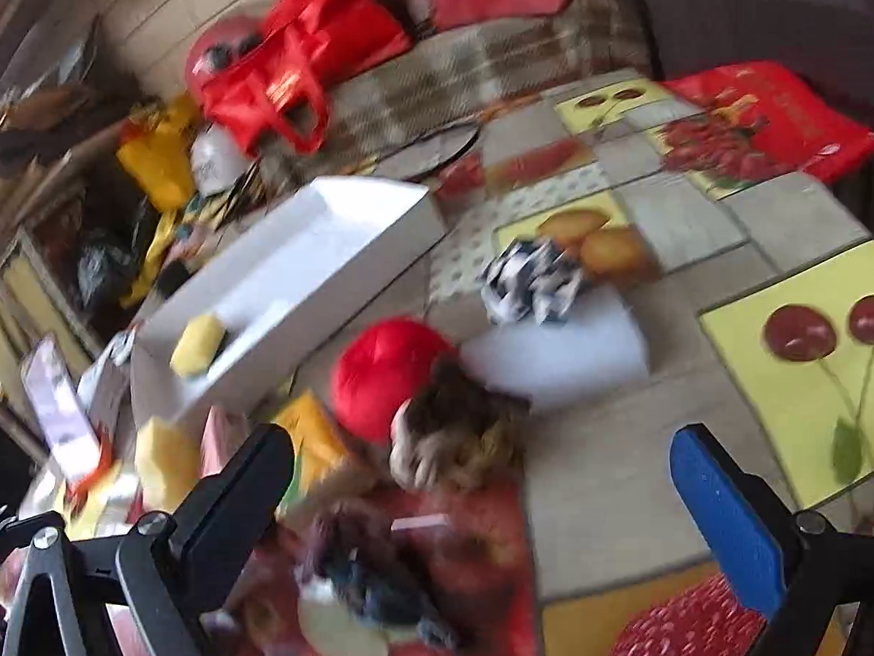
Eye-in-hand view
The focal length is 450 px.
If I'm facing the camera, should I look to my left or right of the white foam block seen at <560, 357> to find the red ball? right
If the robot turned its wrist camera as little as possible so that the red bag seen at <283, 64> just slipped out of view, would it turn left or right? right
